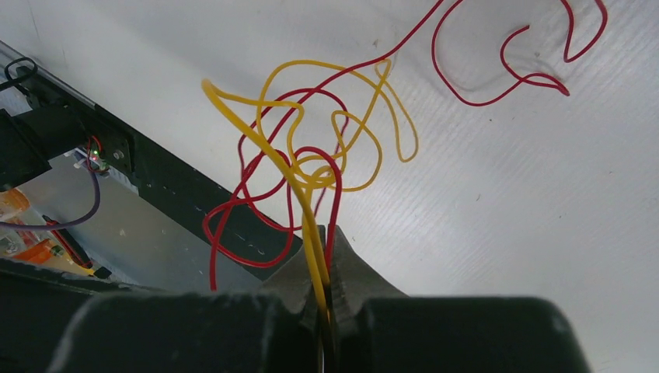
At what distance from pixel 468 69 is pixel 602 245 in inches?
6.38

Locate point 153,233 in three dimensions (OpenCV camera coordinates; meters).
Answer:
(-0.297, 0.074, 0.561)

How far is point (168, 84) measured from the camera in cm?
34.7

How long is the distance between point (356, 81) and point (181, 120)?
0.22m

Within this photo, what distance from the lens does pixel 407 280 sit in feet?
1.15

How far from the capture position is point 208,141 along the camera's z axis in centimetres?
36.8

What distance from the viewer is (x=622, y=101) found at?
0.19 meters

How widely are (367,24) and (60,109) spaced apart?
1.410ft

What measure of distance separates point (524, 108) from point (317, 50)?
5.94 inches

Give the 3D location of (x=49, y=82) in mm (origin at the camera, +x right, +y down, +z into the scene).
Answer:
(-375, -143, 444)

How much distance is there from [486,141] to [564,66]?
0.06 m

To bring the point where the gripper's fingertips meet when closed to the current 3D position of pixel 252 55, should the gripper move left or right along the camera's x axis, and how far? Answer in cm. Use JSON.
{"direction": "left", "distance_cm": 6.5}

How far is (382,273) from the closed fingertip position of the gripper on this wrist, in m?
0.23

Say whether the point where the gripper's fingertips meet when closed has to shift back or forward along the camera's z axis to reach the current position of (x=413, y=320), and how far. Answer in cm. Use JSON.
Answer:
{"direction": "back", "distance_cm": 11.8}

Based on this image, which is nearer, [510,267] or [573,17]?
[573,17]

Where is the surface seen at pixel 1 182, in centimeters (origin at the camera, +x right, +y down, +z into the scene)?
(-39.0, -0.9, 39.6)

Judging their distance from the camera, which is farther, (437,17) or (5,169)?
(5,169)

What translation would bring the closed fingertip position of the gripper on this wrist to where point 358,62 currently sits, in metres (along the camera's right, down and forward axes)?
(0.022, -0.111, 0.097)

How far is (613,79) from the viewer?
18.7cm

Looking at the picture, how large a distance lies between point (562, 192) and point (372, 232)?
0.16 metres

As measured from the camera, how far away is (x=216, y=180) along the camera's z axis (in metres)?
0.40

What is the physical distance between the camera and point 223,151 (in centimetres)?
36.7

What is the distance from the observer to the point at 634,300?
254 millimetres

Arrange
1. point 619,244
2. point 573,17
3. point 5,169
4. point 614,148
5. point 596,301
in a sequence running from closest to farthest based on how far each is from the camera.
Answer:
point 573,17 < point 614,148 < point 619,244 < point 596,301 < point 5,169

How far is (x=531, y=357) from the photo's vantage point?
0.03 metres

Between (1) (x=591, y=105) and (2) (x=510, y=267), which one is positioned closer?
(1) (x=591, y=105)

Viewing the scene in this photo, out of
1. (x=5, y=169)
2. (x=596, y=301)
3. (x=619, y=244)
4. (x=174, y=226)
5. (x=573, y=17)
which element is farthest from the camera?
(x=174, y=226)
